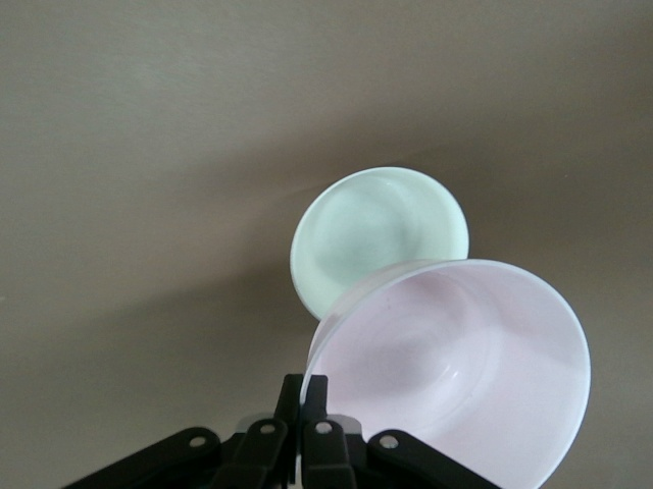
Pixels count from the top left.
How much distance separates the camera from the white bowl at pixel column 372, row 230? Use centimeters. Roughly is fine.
29
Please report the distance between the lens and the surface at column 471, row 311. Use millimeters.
204
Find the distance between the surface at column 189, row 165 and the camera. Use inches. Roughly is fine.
10
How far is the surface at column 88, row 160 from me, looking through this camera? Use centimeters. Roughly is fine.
25
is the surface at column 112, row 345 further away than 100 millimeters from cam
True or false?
True
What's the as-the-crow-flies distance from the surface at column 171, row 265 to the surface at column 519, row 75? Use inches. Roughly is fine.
11
